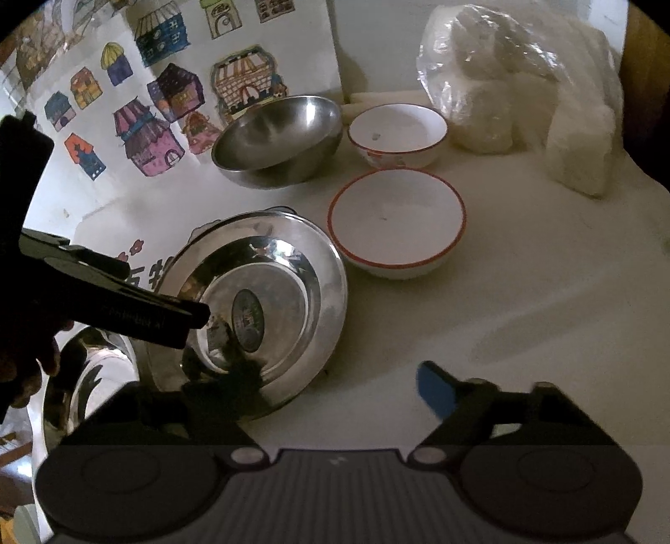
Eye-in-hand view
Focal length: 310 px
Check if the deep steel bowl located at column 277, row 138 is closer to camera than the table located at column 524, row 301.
No.
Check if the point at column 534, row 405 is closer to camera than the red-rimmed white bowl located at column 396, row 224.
Yes.
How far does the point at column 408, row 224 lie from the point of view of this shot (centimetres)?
The point at column 408, row 224 sits 23.1 centimetres from the camera.
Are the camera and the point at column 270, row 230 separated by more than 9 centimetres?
Yes.
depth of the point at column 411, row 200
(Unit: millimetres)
Relative to the camera, the point at column 411, row 200 sits at a depth of 240 millimetres.
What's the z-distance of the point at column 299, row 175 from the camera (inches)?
The point at column 299, row 175 appears at a camera distance of 10.1 inches.
